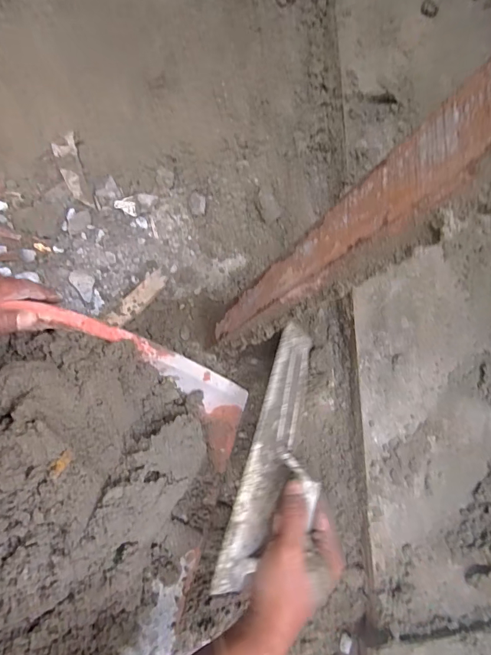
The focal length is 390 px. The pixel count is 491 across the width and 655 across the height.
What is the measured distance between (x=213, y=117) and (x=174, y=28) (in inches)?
6.79

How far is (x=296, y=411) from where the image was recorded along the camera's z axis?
49.5cm

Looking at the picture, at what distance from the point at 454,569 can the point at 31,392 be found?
20.34 inches

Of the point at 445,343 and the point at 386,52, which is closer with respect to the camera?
the point at 445,343

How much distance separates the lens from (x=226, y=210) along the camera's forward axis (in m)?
0.57

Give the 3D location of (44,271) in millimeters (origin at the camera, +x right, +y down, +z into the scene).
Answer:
(-277, -78, 544)

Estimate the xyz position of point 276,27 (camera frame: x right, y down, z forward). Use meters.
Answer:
(0.050, -0.487, 0.641)

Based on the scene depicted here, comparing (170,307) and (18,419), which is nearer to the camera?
(18,419)

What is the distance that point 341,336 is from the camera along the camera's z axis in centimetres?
53.2

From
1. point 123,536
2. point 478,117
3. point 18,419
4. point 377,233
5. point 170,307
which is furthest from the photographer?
point 170,307

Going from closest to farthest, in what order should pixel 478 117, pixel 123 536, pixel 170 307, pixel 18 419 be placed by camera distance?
pixel 478 117, pixel 18 419, pixel 123 536, pixel 170 307

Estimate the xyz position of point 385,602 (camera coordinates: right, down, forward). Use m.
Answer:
(0.156, 0.308, 0.442)

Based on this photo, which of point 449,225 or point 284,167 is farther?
point 284,167

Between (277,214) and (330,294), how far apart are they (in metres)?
0.29

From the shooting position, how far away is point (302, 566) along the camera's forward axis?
36.8 cm

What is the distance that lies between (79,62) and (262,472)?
25.37 inches

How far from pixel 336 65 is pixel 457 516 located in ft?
2.15

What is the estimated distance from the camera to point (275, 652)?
1.104 feet

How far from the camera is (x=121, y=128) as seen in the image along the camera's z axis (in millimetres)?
586

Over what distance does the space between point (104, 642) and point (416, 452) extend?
0.42 m

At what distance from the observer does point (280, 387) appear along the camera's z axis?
0.47 metres

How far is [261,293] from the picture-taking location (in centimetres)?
39.0

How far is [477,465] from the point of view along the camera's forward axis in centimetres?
50.3
